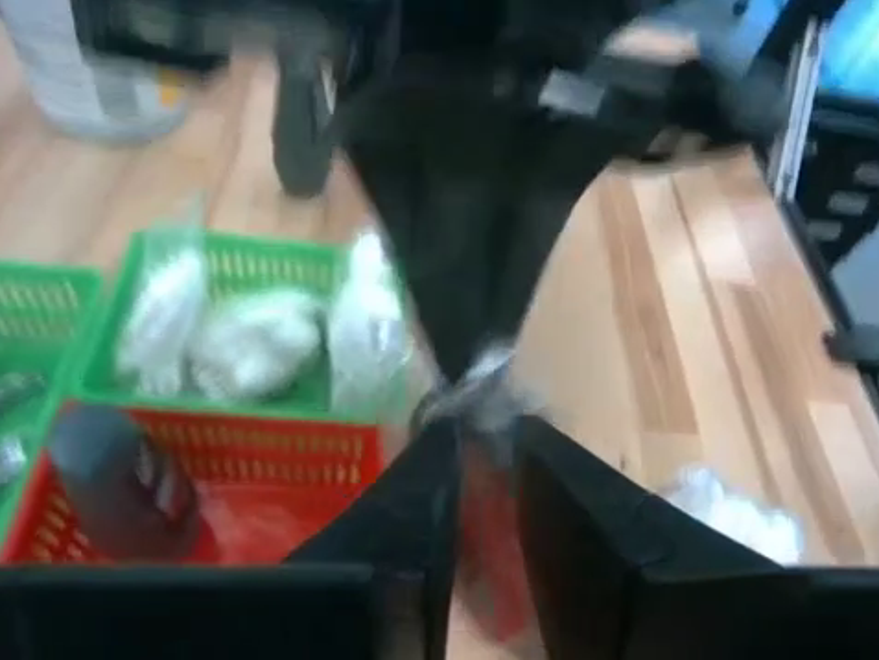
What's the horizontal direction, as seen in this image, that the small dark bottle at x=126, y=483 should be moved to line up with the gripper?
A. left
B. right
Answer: B.
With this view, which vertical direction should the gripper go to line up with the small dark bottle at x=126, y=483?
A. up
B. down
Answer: B.
